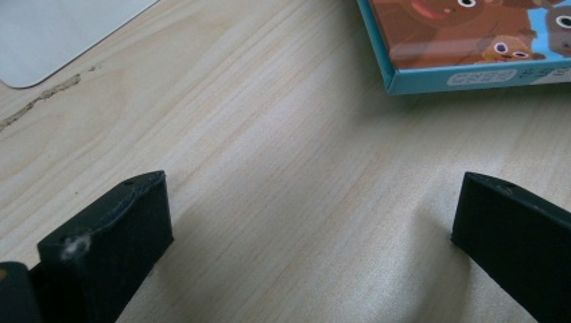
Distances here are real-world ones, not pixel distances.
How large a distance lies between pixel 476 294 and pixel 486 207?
33 millimetres

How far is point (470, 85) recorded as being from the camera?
0.294 ft

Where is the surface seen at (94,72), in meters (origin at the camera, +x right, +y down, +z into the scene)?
(-0.085, -0.040, 0.129)

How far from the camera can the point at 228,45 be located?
0.136 metres

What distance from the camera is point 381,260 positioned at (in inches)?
3.66

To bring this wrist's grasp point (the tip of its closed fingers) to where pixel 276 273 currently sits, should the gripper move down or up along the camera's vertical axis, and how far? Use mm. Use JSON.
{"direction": "down", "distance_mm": 28}

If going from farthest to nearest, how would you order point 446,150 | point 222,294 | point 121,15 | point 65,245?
point 121,15 > point 446,150 > point 222,294 > point 65,245

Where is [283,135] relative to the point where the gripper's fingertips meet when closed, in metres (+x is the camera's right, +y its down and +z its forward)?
(-0.010, -0.018, 0.000)

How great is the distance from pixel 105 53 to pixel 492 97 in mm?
172

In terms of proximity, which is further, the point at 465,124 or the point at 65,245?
the point at 465,124

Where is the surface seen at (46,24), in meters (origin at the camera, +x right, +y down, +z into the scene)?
(-0.116, -0.067, 0.141)

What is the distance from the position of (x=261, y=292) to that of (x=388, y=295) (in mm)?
38

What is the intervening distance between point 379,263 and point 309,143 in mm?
48

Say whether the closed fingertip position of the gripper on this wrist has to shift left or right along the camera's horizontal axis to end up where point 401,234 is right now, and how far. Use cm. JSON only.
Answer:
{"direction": "right", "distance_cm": 2.9}

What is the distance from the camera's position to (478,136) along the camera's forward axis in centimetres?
11.3

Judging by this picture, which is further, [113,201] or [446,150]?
[446,150]

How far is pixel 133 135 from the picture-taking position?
0.114m

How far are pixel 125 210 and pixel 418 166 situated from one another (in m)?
0.095

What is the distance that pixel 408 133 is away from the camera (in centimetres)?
11.4

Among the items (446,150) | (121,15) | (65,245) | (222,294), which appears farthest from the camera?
(121,15)

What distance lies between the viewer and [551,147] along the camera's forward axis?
11.1 cm

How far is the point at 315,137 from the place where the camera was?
113mm

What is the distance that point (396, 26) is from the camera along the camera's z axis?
9.0 centimetres

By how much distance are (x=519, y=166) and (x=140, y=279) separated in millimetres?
130

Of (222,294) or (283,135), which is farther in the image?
(283,135)

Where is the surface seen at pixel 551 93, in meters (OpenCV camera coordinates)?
(0.112, -0.029, 0.123)

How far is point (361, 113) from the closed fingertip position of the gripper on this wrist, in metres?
0.035
